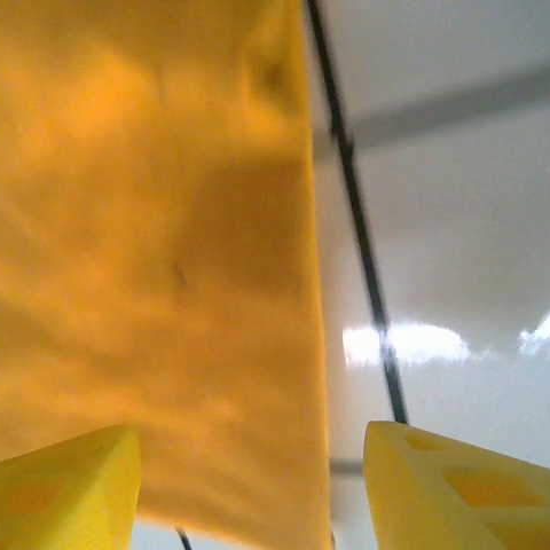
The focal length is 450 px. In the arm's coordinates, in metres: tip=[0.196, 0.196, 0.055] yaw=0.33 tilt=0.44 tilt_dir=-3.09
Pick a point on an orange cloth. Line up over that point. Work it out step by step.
Orange cloth: pixel (95, 251)
Spot straight below the gripper: (310, 354)
Gap right in the image ≈ -0.070 m
Gap up in the image ≈ 0.025 m
Image right, in the arm's axes = (cos(yaw), sin(yaw)) = (cos(0.33), sin(0.33)) = (0.946, 0.324)
Image up, in the arm's axes = (-sin(yaw), cos(yaw)) = (-0.324, 0.946)
Move = gap right × image right + gap up × image up = -0.070 × (0.946, 0.324) + 0.025 × (-0.324, 0.946) = (-0.074, 0.001) m
New position = tip + move = (0.196, 0.196) + (-0.074, 0.001) = (0.122, 0.197) m
Length of the move = √((-0.074)² + 0.001²) = 0.074 m
Lined up already (within 0.02 m)? 0.074 ≥ 0.02, so no
